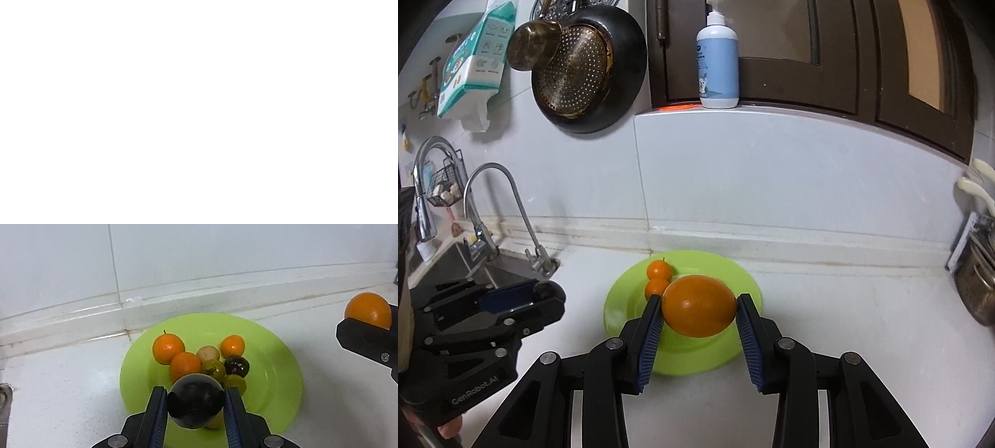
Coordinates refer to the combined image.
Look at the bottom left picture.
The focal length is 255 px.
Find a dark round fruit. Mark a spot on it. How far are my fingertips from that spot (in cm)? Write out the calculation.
Where the fingertips would meet: pixel (194, 395), depth: about 13.1 cm
Dark round fruit: pixel (195, 405), depth: about 11.1 cm
Ahead = object depth - fingertip depth = 11.1 - 13.1 = -2.0 cm
Right of the fingertips: about 0.1 cm
Down from the fingertips: about 0.0 cm
Total distance = sqrt(ahead^2 + right^2 + down^2) = sqrt((-2.0)^2 + 0.1^2 + 0.0^2) = 2.0 cm
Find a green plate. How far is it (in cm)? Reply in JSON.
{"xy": [277, 362], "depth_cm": 31.5}
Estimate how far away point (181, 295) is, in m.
0.377
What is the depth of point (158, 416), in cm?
9.3
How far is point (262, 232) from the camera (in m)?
0.360
